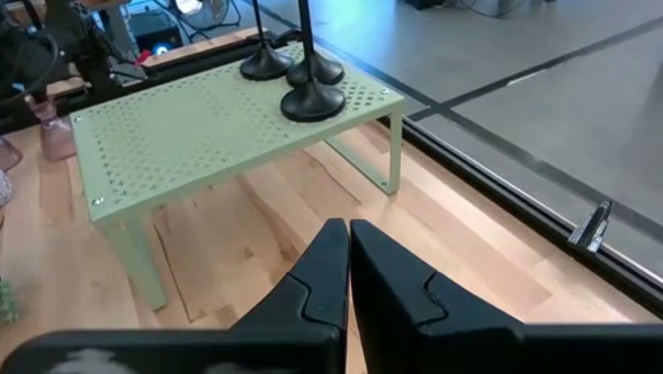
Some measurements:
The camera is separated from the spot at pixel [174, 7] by 329 centimetres.
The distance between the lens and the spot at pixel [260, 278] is 45 centimetres.
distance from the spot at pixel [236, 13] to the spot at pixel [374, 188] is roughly 343 centimetres
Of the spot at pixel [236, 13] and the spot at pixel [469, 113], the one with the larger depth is the spot at pixel [236, 13].
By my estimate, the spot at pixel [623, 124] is 206 centimetres from the camera.
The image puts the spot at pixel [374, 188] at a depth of 55 centimetres.
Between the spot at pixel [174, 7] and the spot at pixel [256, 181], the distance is 327 centimetres.
